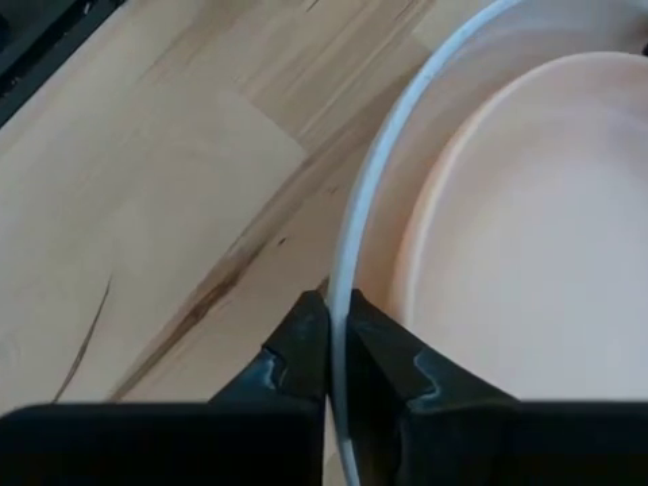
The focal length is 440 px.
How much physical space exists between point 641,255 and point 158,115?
189 millimetres

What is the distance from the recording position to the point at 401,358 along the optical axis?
0.070m

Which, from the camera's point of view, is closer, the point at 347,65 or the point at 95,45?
the point at 95,45

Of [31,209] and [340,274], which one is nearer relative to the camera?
[340,274]

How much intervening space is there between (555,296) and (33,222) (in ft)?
0.625

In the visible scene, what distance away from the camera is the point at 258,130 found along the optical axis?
0.599ft

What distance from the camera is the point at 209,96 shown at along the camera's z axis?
17.8cm

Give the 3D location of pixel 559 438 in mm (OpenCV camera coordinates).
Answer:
(18, 15, 35)

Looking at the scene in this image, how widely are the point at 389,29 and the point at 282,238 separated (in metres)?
0.107

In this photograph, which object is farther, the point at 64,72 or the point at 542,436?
the point at 64,72

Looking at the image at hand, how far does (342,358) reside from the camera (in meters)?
0.090

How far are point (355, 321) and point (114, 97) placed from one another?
0.469ft

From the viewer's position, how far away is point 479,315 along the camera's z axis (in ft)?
0.447

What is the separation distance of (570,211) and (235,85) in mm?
134

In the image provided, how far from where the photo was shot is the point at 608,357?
16.0 cm

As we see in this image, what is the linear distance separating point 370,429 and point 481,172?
86 millimetres

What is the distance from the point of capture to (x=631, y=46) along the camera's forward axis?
150 mm

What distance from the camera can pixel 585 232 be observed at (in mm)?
156

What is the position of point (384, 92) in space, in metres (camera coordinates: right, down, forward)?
(0.026, -0.067, 0.198)

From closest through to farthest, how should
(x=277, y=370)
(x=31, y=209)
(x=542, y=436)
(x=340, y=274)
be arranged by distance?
(x=542, y=436) < (x=277, y=370) < (x=340, y=274) < (x=31, y=209)

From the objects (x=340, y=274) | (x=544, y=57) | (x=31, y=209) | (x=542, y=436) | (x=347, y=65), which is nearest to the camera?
(x=542, y=436)

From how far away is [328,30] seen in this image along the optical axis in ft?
0.631

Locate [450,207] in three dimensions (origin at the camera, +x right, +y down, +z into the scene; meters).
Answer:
(0.035, -0.010, 0.128)
